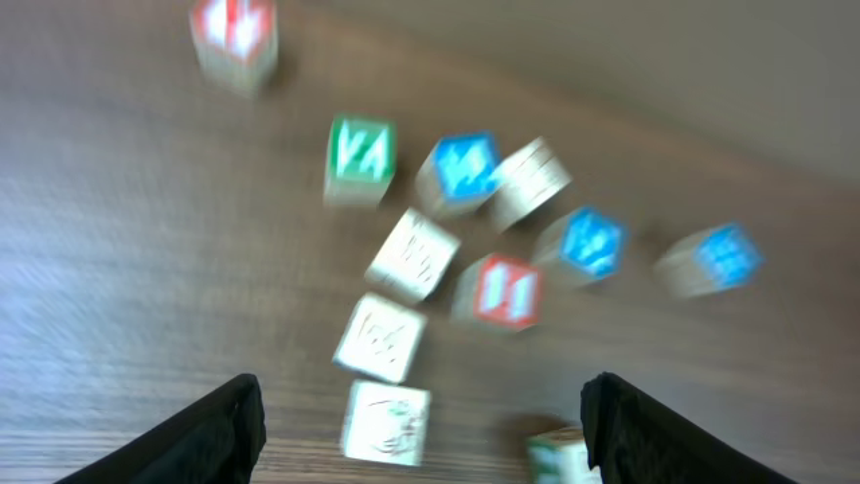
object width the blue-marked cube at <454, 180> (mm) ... 45
